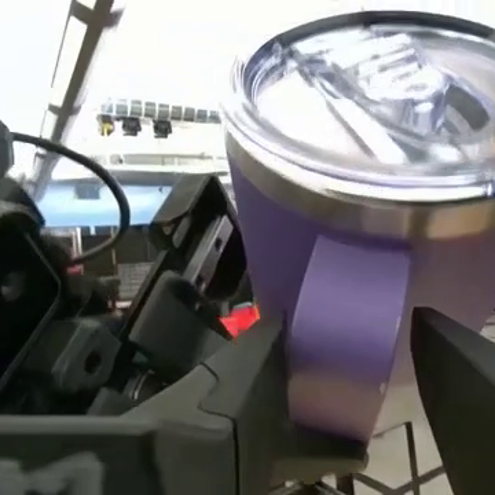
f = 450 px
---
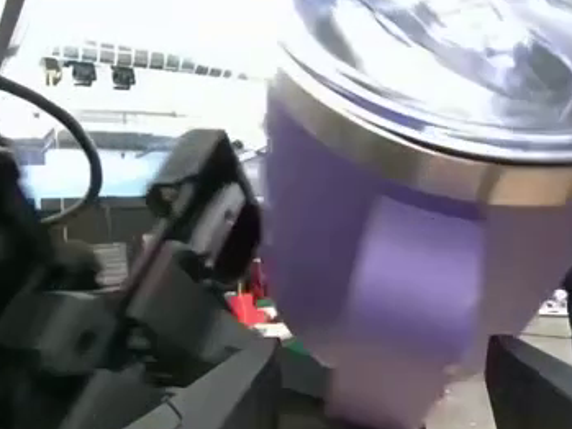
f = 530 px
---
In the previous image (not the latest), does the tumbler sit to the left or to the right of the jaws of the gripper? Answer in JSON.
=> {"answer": "right"}
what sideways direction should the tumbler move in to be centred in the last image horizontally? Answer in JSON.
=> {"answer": "left"}
